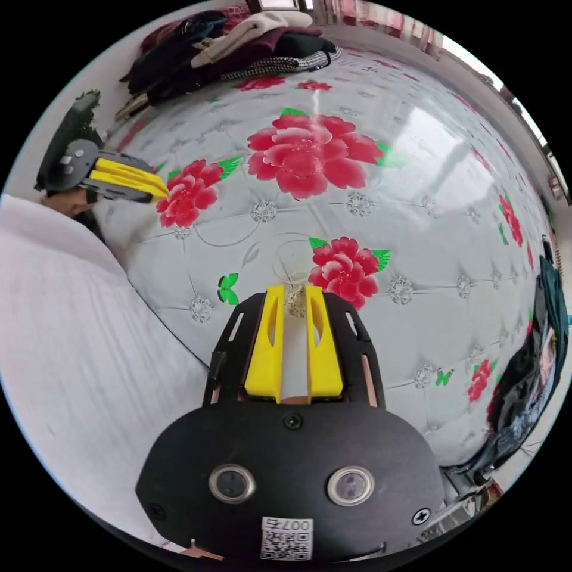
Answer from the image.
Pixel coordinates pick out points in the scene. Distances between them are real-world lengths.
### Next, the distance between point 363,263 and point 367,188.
~91 mm

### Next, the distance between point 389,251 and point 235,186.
~193 mm

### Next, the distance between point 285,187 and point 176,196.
~161 mm

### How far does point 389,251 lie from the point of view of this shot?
~152 mm

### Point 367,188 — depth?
~157 mm

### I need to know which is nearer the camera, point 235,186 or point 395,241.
point 395,241

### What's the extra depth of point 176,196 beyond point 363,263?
~32 mm

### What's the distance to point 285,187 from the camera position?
~167 mm

